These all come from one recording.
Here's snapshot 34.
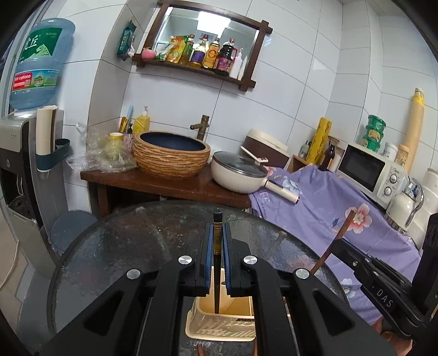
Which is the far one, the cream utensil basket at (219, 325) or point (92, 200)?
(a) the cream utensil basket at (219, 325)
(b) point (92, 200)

b

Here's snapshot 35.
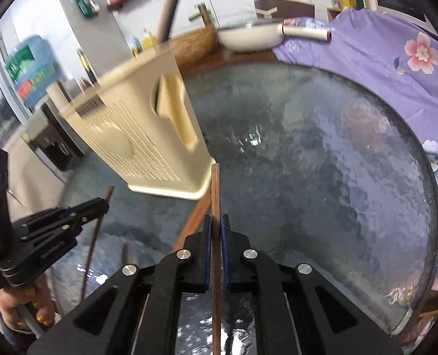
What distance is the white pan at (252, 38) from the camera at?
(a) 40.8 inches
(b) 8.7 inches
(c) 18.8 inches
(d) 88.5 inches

c

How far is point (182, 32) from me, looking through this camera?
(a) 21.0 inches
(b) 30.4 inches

b

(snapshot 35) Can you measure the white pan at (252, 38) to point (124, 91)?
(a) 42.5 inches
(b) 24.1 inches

b

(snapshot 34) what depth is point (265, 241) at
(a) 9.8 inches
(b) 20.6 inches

b

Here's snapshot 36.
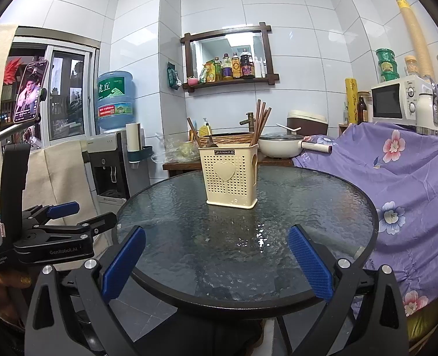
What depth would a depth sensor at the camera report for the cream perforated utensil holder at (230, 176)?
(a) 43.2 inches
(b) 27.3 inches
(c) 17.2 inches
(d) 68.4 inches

c

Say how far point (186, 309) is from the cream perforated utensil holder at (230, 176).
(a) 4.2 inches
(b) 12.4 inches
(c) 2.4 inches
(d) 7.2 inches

b

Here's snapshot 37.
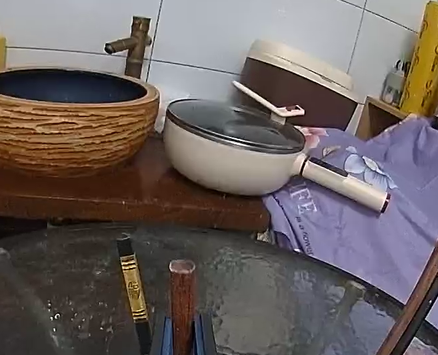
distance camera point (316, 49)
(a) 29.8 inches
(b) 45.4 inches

b

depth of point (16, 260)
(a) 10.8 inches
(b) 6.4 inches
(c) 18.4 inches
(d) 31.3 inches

c

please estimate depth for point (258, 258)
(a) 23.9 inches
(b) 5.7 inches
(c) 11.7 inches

a

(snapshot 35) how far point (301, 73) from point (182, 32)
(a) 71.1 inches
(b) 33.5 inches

b

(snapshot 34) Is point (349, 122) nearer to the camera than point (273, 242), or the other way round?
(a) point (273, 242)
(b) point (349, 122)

a

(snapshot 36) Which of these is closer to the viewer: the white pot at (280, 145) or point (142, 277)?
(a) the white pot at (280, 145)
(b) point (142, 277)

b

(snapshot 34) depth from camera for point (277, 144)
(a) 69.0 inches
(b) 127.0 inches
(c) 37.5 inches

c

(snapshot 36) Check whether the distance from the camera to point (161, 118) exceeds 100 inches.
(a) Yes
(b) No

b

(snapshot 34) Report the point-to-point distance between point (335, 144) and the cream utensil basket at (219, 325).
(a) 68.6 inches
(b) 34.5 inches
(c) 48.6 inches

c

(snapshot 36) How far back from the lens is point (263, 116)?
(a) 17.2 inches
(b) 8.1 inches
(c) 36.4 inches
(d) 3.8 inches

a

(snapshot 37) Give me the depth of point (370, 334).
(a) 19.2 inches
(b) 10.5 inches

a

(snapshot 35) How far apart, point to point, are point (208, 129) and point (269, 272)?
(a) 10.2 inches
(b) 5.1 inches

a

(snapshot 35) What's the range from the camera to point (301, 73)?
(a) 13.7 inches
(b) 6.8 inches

a

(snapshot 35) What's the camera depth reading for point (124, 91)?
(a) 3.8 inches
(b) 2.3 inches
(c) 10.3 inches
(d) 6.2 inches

a

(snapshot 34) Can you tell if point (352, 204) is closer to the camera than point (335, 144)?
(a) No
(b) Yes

b

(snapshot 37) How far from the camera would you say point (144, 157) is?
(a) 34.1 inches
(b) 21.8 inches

a

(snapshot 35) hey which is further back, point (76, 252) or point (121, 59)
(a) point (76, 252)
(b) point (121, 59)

b

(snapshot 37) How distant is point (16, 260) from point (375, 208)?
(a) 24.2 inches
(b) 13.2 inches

a

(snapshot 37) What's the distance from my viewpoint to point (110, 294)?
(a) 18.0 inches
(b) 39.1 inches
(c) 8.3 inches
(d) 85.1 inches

a

